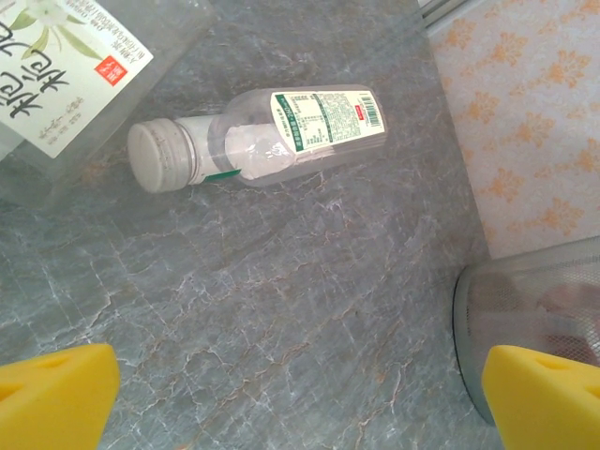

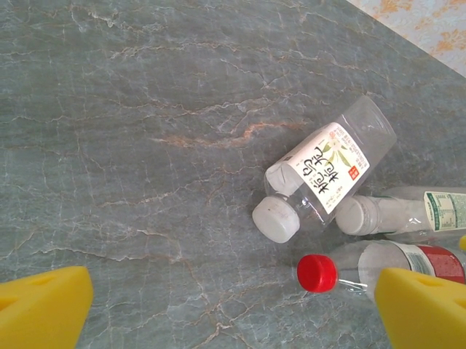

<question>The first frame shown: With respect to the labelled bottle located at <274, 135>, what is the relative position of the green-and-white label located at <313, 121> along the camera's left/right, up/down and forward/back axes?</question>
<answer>Right 26 mm, then up 15 mm, then forward 21 mm</answer>
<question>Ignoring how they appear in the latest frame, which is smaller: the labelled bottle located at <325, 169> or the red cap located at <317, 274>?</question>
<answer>The red cap</answer>
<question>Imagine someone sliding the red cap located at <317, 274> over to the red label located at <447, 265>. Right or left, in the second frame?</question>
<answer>Right</answer>
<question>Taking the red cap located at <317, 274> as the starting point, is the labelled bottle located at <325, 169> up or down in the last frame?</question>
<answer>Up</answer>
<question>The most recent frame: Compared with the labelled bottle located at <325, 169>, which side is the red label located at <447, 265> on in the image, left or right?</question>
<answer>Right</answer>
